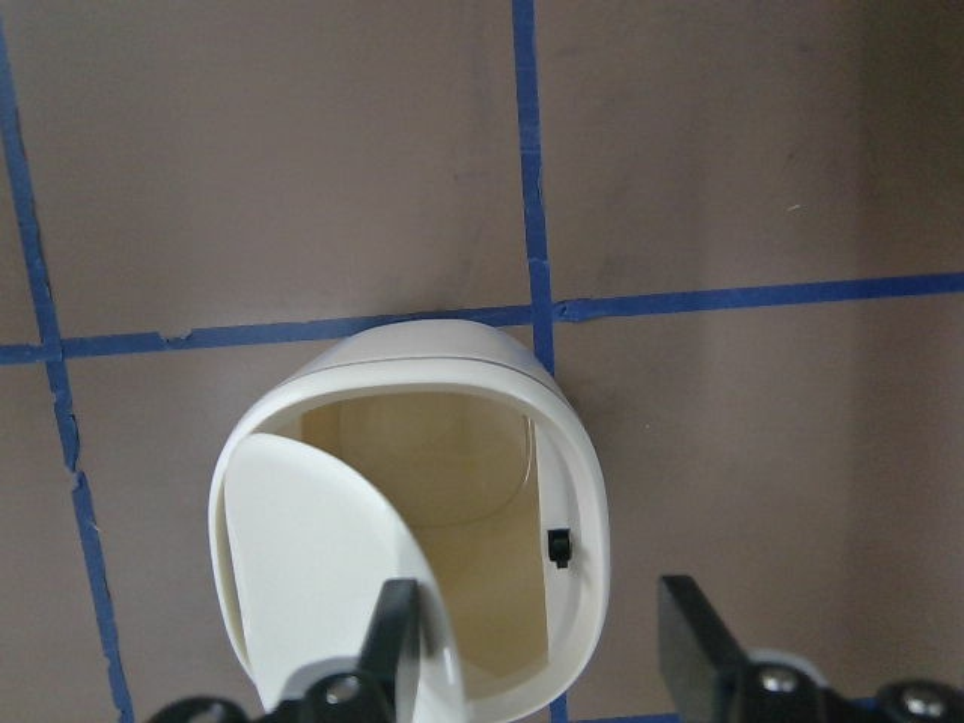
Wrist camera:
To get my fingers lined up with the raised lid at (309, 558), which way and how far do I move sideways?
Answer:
left: 63 millimeters
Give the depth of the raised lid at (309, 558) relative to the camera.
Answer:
201 millimeters
